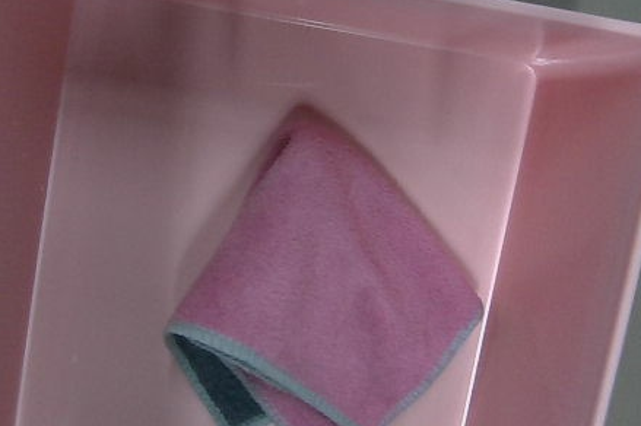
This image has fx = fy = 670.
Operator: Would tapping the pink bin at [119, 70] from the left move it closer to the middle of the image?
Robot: yes
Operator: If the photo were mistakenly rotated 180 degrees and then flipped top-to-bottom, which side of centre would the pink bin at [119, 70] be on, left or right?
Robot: right
